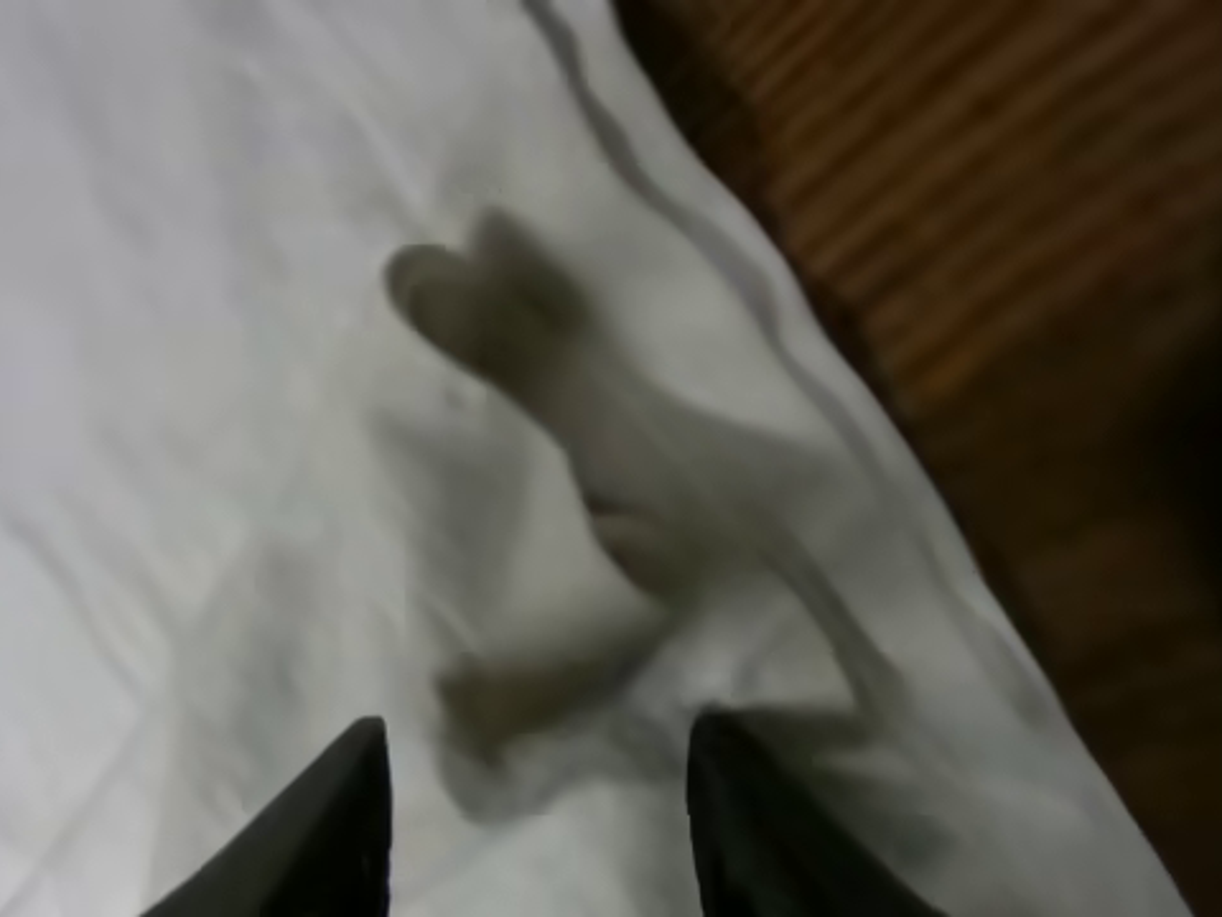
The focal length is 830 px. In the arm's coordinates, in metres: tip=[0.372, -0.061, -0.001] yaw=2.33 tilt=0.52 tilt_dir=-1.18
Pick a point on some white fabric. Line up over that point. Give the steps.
White fabric: pixel (169, 526)
Going straight down, the gripper lands at: (600, 713)
Offset right in the picture ≈ -0.082 m
Offset up in the picture ≈ 0.010 m
Picture right, in the arm's axes = (cos(yaw), sin(yaw)) = (cos(2.33), sin(2.33)) = (-0.688, 0.725)
Picture up, in the arm's axes = (-sin(yaw), cos(yaw)) = (-0.725, -0.688)
Move = offset right × picture right + offset up × picture up = -0.082 × (-0.688, 0.725) + 0.010 × (-0.725, -0.688) = (0.049, -0.066) m
New position = tip + move = (0.372, -0.061) + (0.049, -0.066) = (0.421, -0.127) m
Distance to move = √(0.049² + (-0.066)²) = 0.082 m
Lined up to begin with (within 0.02 m)? 0.082 ≥ 0.02, so no
